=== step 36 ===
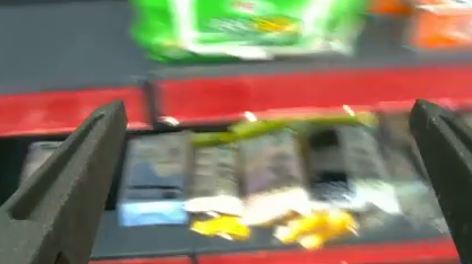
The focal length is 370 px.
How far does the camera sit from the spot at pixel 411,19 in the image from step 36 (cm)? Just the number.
34.7
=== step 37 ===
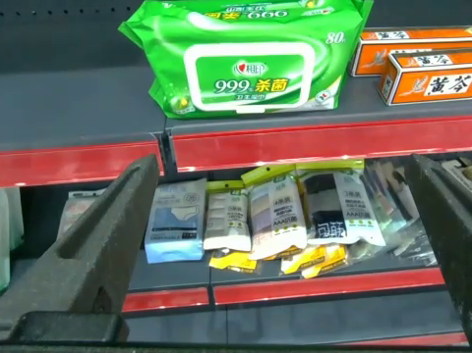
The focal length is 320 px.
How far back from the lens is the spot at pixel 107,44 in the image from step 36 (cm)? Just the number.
36.8
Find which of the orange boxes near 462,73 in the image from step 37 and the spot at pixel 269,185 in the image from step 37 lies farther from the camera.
spot at pixel 269,185 in the image from step 37
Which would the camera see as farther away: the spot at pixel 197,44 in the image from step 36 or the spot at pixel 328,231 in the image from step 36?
spot at pixel 328,231 in the image from step 36
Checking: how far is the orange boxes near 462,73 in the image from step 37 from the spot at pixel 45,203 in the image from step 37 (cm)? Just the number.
85.9
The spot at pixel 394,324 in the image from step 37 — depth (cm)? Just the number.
73.2
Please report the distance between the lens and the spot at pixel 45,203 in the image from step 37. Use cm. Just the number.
79.9
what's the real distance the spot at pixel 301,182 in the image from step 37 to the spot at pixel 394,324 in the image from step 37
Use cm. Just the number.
39.8
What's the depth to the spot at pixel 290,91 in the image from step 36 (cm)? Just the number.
33.7
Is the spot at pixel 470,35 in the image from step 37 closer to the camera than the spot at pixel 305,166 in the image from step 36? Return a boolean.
true
